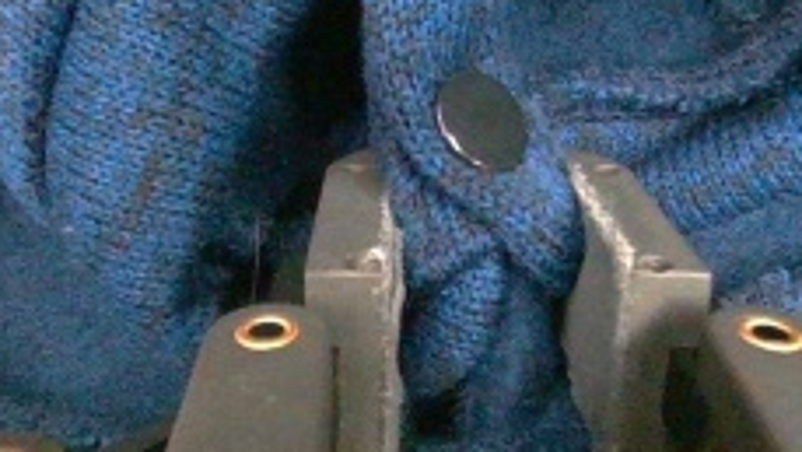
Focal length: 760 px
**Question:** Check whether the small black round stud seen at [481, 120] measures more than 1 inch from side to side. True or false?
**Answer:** False

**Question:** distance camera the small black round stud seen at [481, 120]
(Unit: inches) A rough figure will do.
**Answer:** Maybe 4 inches.

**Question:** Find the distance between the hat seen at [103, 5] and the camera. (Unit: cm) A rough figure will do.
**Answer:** 9 centimeters, roughly.

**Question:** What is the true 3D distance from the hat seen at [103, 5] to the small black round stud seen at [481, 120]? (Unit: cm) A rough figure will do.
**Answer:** Close to 5 centimeters.

